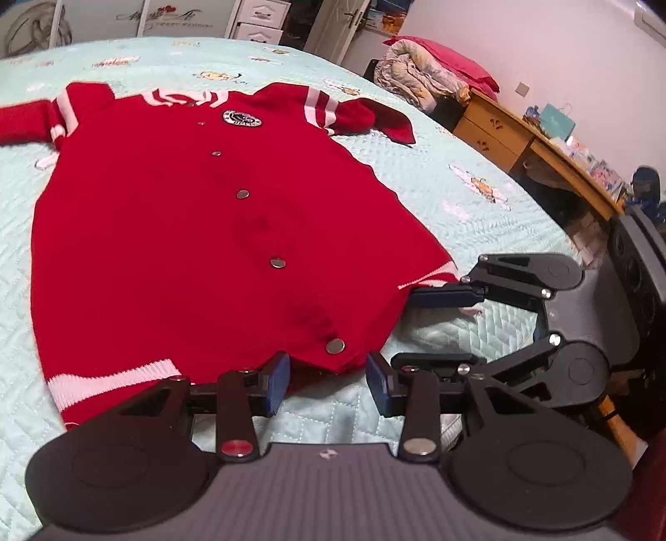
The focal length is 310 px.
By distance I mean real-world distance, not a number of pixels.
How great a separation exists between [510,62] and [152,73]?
2204 millimetres

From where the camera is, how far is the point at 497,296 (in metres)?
0.193

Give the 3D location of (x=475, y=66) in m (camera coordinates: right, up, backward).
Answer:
(0.928, 1.349, -1.414)

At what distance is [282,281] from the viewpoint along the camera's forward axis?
22.2 cm

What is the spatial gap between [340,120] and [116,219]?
448mm

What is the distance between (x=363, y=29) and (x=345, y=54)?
332 millimetres

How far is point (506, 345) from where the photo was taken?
279 mm

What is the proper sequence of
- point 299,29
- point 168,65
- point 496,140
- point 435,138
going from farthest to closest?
1. point 299,29
2. point 496,140
3. point 435,138
4. point 168,65

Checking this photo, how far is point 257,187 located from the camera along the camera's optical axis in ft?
0.975

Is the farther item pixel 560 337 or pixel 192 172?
pixel 192 172

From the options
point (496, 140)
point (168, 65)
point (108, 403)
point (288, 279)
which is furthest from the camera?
point (496, 140)

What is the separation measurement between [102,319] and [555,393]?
252mm

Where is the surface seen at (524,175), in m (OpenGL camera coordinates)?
(1.047, 0.568, -1.328)

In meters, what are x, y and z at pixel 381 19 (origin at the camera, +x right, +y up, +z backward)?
(0.518, 2.456, -2.074)

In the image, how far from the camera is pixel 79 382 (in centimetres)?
12.3

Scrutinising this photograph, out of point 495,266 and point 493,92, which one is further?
point 493,92

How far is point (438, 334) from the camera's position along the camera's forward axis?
0.250 m

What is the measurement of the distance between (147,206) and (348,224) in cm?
18.9

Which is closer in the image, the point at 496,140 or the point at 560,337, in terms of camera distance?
the point at 560,337

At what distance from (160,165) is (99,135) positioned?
0.123 m

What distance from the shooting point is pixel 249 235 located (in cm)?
24.6

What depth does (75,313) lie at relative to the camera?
0.146 m

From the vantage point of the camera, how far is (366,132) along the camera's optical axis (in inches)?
23.78
